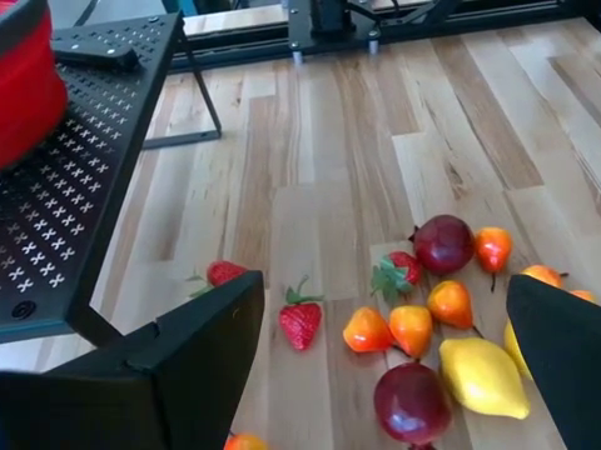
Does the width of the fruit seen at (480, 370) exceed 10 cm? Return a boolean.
false

